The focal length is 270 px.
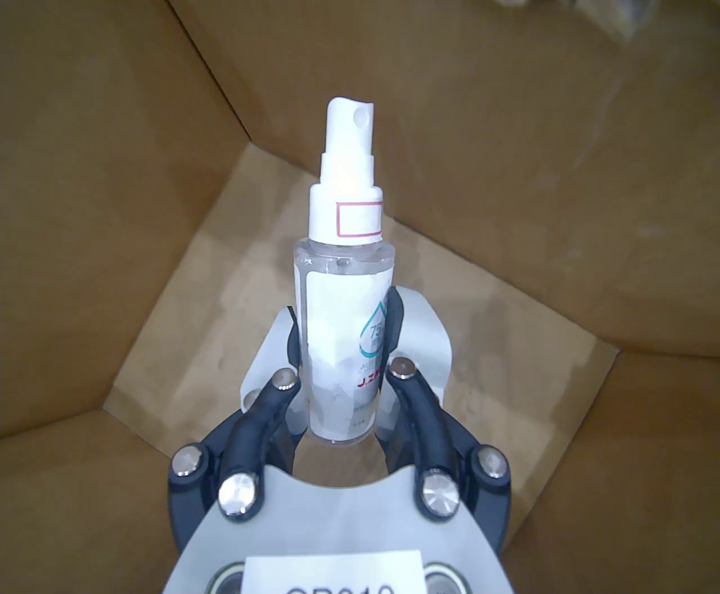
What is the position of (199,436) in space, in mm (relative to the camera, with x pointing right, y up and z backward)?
(-99, -93, -175)

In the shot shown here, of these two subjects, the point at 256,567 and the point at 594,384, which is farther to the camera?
the point at 594,384

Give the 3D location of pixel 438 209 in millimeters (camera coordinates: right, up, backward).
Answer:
(45, 43, -140)

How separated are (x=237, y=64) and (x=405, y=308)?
132 millimetres

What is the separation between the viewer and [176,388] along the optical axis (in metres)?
0.177

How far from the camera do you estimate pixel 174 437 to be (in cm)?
17.5

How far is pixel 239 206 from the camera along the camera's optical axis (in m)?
0.183

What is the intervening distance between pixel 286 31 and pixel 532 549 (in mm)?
279

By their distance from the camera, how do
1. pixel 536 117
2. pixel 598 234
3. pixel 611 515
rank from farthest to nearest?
pixel 611 515
pixel 598 234
pixel 536 117

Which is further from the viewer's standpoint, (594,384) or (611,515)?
(594,384)

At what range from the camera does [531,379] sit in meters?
0.165

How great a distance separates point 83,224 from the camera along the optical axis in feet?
0.368

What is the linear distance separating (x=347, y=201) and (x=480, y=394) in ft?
0.484

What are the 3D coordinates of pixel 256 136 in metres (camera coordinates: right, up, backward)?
(-0.062, 0.102, -0.173)

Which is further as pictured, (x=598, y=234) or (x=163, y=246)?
(x=163, y=246)

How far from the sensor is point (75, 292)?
12.4 cm

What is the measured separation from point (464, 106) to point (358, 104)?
3.2 centimetres

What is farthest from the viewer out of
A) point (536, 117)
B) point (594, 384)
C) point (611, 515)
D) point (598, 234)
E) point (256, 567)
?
point (594, 384)

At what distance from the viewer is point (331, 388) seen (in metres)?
0.107

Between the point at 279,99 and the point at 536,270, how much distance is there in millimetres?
156

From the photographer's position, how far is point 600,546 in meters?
0.119

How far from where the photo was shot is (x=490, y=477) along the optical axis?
2.45 inches
